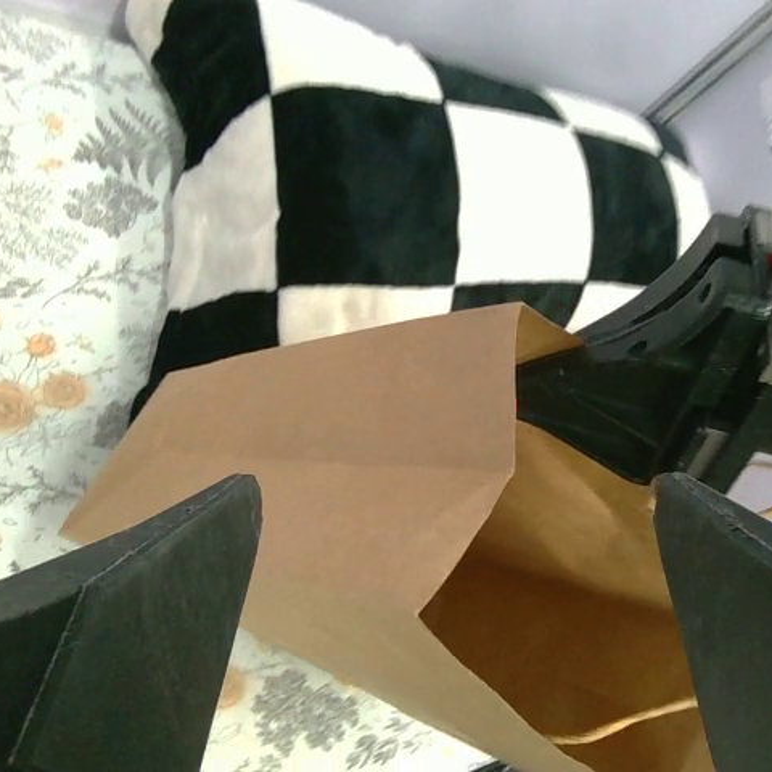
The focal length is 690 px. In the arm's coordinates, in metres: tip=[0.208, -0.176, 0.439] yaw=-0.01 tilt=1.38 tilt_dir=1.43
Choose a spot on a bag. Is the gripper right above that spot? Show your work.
Bag: pixel (335, 436)
Going straight down, the gripper lands at: (99, 655)
Offset right in the image ~ 0.023 m
Offset up in the image ~ 0.059 m
Image right, in the arm's axes = (cos(yaw), sin(yaw)) = (cos(-0.01), sin(-0.01)) = (1.000, -0.010)
Image up, in the arm's axes = (-sin(yaw), cos(yaw)) = (0.010, 1.000)
Move = offset right * image right + offset up * image up = 0.023 * (1.000, -0.010) + 0.059 * (0.010, 1.000) = (0.024, 0.059) m
Goal = tip + move = (0.208, -0.176) + (0.024, 0.059) = (0.232, -0.117) m
Length of the move = sqrt(0.024**2 + 0.059**2) = 0.064 m
Lined up (within 0.02 m)? 0.064 >= 0.02, so no
